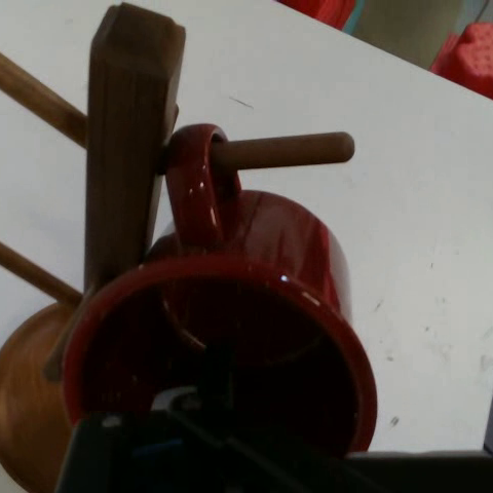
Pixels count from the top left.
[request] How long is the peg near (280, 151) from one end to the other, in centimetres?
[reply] 4.3 cm.
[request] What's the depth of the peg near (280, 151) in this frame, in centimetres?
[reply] 18.5 cm.
